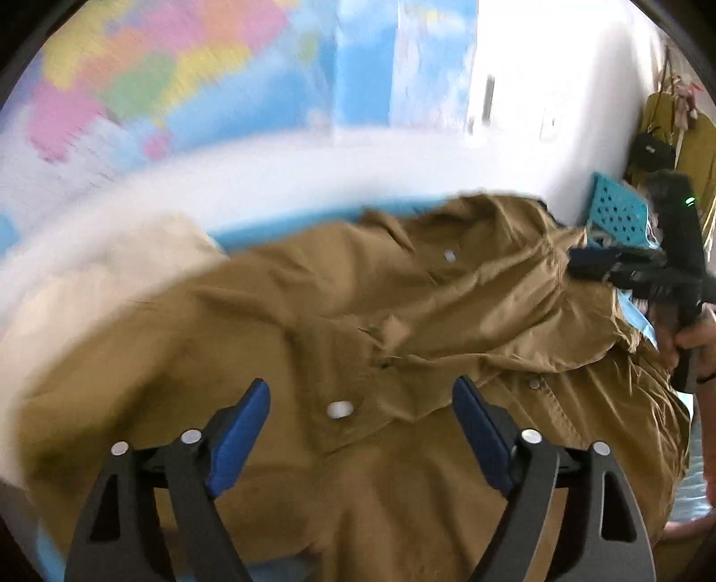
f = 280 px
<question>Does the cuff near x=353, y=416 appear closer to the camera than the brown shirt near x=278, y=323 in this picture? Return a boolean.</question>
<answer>True</answer>
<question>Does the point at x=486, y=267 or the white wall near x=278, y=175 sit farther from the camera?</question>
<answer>The white wall near x=278, y=175</answer>
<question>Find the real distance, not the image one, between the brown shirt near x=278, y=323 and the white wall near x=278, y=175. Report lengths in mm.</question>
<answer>199 millimetres</answer>
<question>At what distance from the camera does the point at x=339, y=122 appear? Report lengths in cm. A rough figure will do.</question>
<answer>28 centimetres</answer>
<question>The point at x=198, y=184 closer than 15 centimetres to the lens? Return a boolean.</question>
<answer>False</answer>
